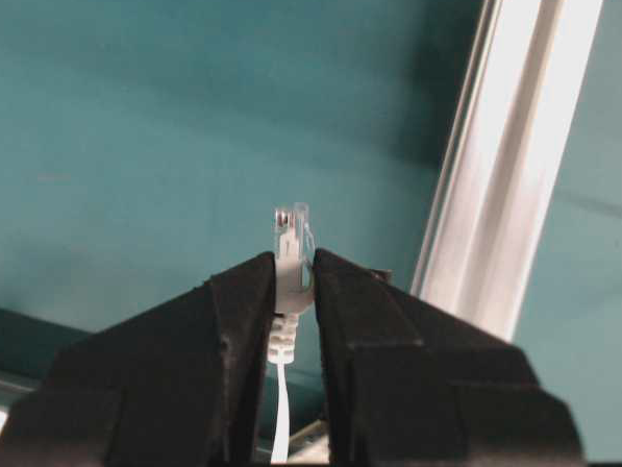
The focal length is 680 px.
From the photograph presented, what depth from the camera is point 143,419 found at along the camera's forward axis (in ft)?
0.232

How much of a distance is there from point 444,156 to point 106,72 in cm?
11.8

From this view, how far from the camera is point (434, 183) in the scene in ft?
0.758

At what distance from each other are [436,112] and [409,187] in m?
0.027

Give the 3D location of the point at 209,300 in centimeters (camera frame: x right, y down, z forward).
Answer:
(-1.6, 1.1, 10.7)

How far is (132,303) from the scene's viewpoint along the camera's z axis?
23.7 cm

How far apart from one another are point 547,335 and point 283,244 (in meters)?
0.121

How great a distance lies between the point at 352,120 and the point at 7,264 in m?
0.131

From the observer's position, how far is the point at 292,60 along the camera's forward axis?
0.230m

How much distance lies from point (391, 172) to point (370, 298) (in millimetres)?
126

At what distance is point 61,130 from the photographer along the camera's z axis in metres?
0.234

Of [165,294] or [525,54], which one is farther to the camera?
[165,294]

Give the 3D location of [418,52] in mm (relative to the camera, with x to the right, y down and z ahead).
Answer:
(36, -61, 229)

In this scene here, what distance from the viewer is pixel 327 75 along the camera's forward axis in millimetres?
230

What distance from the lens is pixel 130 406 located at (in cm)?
7.3

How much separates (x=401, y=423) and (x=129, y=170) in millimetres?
183

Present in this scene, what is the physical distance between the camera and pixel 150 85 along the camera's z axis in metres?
0.232

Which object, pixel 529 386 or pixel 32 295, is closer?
pixel 529 386

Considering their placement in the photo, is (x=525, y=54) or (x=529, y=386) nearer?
(x=529, y=386)

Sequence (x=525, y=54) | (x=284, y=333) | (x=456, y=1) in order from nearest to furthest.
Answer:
1. (x=284, y=333)
2. (x=525, y=54)
3. (x=456, y=1)

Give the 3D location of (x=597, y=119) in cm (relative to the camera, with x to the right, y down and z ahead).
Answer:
(9.6, -3.8, 22.9)

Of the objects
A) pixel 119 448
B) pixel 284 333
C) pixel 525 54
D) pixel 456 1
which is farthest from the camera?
pixel 456 1

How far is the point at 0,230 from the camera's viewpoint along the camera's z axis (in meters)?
0.237
